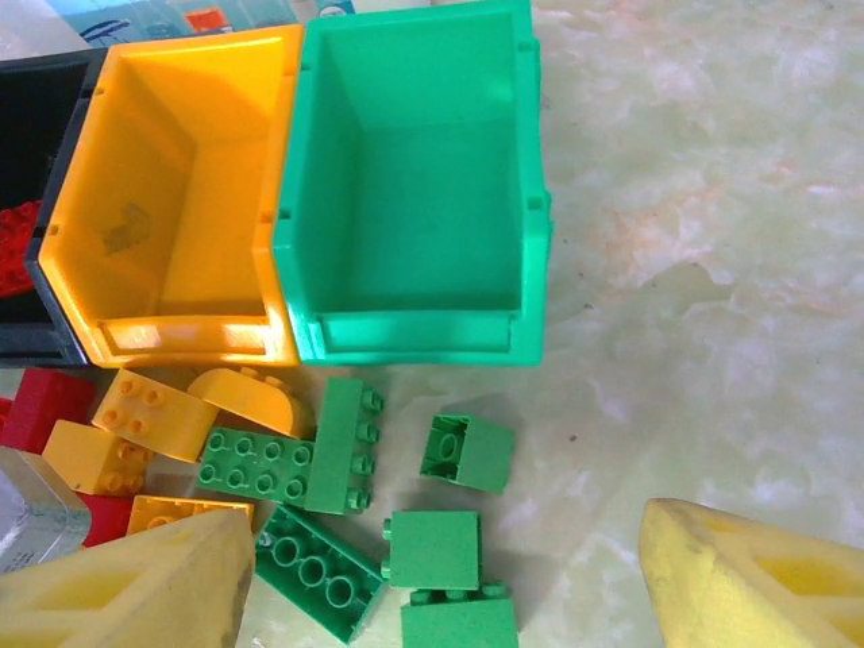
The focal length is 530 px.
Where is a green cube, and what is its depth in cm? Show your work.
Position in the image: (467, 454)
Endpoints: (427, 441), (510, 462)
Span in pixels = sqrt((510 - 427)^2 + (462 - 441)^2) = 86 px
True span ≈ 4.3 cm
Depth = focal length * true span / span in pixels = 530 * 4.3 / 86 = 26.5 cm
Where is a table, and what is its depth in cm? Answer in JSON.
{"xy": [704, 272], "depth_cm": 28.3}
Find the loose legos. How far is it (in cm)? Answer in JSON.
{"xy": [289, 467], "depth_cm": 26.3}
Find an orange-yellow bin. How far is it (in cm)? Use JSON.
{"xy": [176, 204], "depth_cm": 34.2}
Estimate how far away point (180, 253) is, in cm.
33.7
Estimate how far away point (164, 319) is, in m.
0.274
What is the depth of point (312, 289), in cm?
25.8
